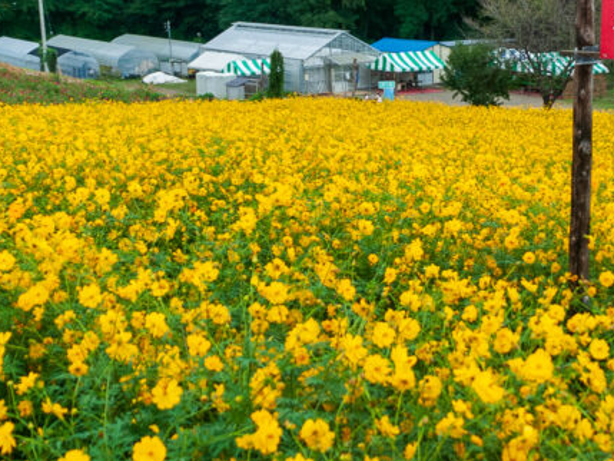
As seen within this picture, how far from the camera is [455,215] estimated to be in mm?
5817

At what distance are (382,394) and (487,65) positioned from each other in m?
24.6

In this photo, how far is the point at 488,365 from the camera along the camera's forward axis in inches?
133

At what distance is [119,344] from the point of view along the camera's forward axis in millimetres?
3079

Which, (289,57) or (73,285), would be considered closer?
(73,285)

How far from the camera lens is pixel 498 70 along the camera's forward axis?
2617 centimetres

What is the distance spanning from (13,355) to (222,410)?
1.09m

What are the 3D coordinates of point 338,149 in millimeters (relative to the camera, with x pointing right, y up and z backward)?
(354, 863, -8918)

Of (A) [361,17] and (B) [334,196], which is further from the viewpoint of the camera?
(A) [361,17]

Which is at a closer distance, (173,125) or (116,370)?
(116,370)

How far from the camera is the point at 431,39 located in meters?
56.5

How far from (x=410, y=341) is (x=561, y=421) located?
1124 millimetres

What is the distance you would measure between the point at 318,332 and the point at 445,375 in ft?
1.75

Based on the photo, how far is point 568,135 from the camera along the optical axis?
14707 millimetres

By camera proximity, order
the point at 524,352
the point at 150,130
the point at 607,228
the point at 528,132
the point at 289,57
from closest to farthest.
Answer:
the point at 524,352, the point at 607,228, the point at 150,130, the point at 528,132, the point at 289,57

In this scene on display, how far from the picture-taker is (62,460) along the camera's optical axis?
2358 millimetres

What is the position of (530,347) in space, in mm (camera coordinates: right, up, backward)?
(1078, -563, -3918)

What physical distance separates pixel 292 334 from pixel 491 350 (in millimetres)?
841

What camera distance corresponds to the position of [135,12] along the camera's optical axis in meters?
59.7

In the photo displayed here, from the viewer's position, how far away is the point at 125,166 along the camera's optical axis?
784 centimetres

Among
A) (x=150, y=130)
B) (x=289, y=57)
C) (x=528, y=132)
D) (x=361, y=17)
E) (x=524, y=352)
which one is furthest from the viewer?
(x=361, y=17)

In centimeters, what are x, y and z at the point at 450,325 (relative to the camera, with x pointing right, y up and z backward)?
(73, -48, -417)

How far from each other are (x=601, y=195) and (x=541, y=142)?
21.3ft
